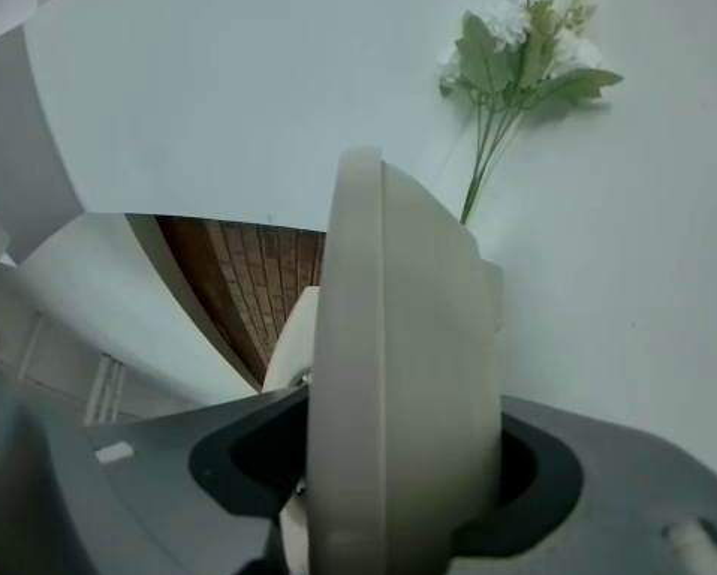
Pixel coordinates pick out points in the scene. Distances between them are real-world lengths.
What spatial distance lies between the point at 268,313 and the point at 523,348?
1034 millimetres

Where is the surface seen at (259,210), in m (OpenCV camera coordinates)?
(-0.165, -0.125, 0.350)

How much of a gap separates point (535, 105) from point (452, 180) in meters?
0.14

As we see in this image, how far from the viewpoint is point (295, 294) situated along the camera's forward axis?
903 millimetres

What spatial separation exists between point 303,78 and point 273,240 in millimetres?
514

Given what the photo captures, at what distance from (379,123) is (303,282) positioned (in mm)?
668

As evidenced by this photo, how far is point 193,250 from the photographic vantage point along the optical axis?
0.67 m

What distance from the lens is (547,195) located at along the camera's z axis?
0.13 m

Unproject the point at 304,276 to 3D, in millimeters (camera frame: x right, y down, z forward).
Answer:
(-195, -40, 809)

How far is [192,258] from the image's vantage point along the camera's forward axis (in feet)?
2.29

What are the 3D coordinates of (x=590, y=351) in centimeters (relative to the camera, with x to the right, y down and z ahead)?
(14.2, 4.2, 9.6)

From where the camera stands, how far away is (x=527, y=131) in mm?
140

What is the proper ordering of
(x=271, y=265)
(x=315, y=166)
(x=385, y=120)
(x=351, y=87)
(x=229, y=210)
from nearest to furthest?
(x=351, y=87) → (x=385, y=120) → (x=315, y=166) → (x=229, y=210) → (x=271, y=265)

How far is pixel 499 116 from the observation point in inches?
6.33

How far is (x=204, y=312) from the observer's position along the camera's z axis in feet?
2.99

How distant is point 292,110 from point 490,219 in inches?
10.18

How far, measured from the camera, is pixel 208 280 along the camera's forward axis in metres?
0.80

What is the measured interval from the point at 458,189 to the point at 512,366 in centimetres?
21.3

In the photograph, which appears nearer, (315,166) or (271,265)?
(315,166)

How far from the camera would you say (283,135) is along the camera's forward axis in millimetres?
250

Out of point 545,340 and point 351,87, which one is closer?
point 545,340

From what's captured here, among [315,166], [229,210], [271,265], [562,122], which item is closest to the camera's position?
[562,122]

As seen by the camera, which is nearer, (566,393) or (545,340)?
(566,393)
